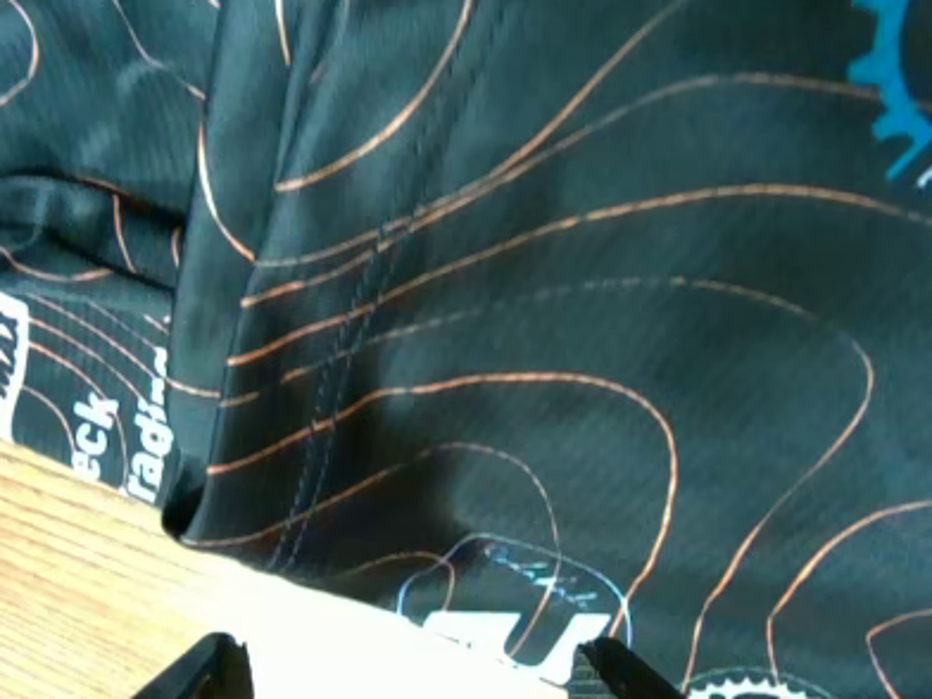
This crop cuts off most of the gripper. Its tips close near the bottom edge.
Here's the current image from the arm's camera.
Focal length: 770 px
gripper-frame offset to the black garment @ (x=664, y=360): 3.9 centimeters to the right, 2.8 centimeters up and 3.6 centimeters forward.
